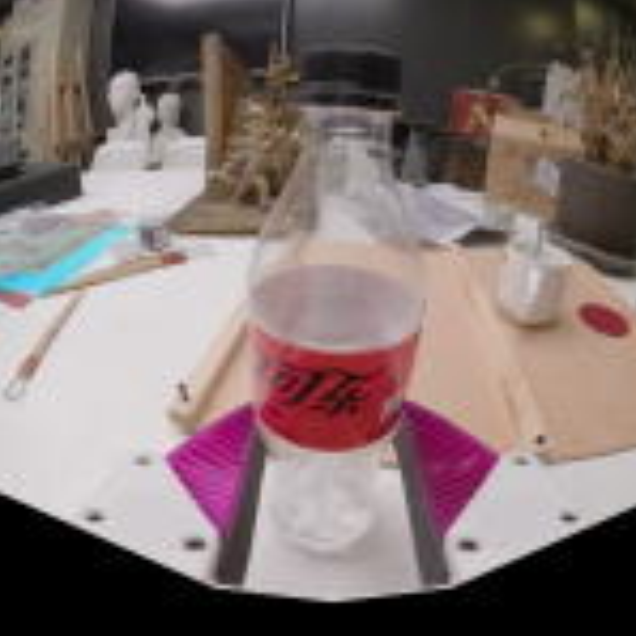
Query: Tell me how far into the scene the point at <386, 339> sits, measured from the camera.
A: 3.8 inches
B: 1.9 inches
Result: A
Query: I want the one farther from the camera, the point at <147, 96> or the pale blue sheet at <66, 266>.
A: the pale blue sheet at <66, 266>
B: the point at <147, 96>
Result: B
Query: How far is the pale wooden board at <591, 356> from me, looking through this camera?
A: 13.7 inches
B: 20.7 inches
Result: A
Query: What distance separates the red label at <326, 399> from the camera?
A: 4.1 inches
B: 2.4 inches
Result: A
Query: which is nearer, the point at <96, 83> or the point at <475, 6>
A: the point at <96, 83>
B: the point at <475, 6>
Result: B
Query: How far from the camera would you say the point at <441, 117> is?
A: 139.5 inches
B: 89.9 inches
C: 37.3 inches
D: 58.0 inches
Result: B
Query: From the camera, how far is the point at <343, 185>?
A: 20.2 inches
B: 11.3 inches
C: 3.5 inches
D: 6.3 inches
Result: C
